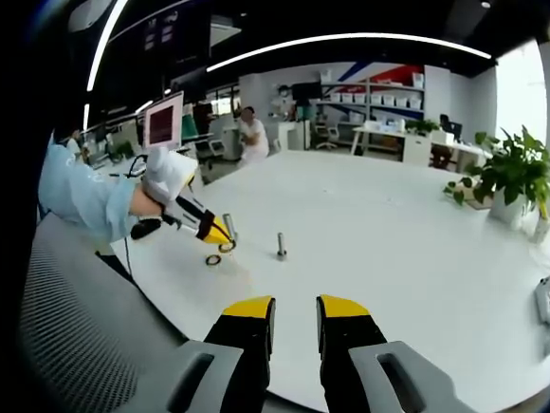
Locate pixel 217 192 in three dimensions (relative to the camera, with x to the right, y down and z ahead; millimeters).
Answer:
(-223, -55, 754)

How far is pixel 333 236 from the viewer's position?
17.39 inches

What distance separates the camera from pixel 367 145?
14.347 ft

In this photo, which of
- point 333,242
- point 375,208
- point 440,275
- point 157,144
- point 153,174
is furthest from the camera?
point 157,144

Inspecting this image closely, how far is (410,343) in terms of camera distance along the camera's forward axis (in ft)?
0.61

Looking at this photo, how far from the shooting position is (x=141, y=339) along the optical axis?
220mm

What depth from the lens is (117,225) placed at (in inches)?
9.63

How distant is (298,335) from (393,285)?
189 millimetres

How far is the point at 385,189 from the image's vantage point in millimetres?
657

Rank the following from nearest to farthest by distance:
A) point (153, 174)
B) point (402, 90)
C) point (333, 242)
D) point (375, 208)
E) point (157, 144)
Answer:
1. point (153, 174)
2. point (333, 242)
3. point (375, 208)
4. point (157, 144)
5. point (402, 90)

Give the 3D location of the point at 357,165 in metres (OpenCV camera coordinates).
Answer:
(0.416, -0.207, 0.933)

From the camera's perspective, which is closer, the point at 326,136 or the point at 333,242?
the point at 333,242

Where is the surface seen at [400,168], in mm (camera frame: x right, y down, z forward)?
(649, -200, 880)

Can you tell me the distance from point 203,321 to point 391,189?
0.71 m

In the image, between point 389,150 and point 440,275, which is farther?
point 389,150

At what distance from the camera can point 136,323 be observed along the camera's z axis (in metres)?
0.24

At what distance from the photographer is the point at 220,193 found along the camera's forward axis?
2.439 feet

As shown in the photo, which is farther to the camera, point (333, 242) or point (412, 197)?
point (412, 197)

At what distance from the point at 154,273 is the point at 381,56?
6100mm

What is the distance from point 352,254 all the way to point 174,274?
0.38 meters

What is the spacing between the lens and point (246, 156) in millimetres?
2506

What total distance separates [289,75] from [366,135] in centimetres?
301.1

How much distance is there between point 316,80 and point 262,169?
5.36 m
